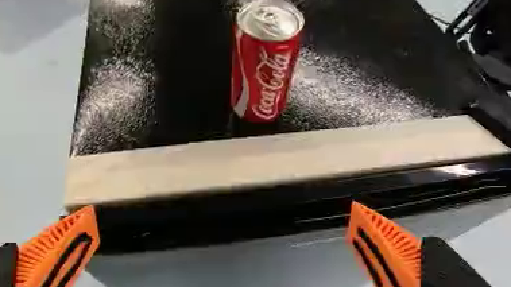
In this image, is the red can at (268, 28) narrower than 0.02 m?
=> nope
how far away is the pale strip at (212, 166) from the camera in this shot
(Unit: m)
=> approximately 0.293 m
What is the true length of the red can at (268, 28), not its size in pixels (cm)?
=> approximately 11.0 cm
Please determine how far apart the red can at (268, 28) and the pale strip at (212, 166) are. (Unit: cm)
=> approximately 12.6 cm
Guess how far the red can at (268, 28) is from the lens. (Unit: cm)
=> approximately 25.4 cm
